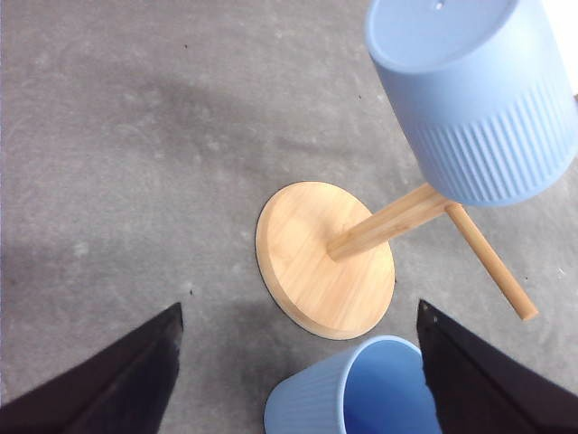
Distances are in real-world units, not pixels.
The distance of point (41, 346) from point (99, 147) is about 149 millimeters.
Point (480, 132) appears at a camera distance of 176 millimeters.
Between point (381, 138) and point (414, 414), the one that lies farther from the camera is point (381, 138).
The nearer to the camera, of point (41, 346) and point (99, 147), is point (41, 346).
